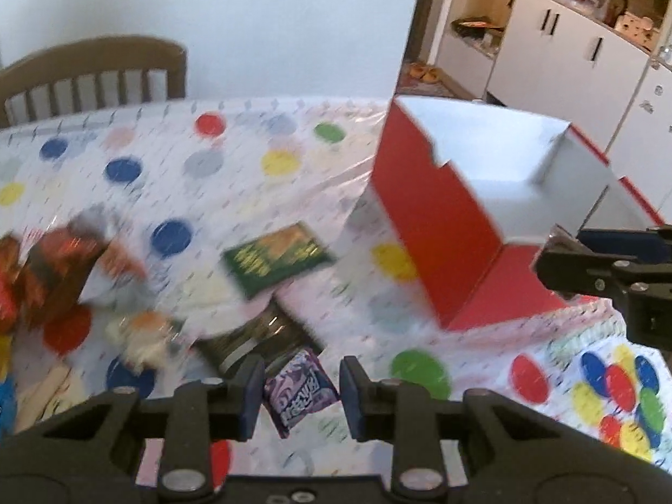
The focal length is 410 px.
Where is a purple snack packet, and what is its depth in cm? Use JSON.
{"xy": [300, 390], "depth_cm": 14.4}
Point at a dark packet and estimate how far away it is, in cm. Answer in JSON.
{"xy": [258, 340], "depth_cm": 26.4}
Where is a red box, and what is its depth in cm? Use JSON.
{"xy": [426, 226], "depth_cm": 33.1}
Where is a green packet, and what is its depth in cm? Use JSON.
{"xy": [278, 258], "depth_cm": 33.3}
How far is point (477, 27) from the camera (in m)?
2.25
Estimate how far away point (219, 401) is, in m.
0.10
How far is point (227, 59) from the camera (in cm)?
106.5
